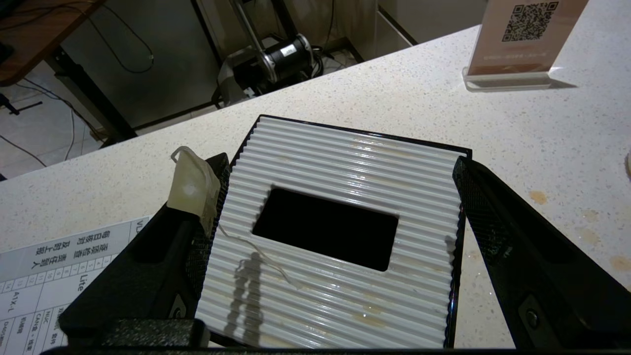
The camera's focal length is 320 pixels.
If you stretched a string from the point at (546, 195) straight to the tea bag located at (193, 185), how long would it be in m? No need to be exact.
0.35 meters
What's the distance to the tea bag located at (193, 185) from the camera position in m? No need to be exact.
0.10 meters
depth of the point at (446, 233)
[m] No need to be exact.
0.15 meters
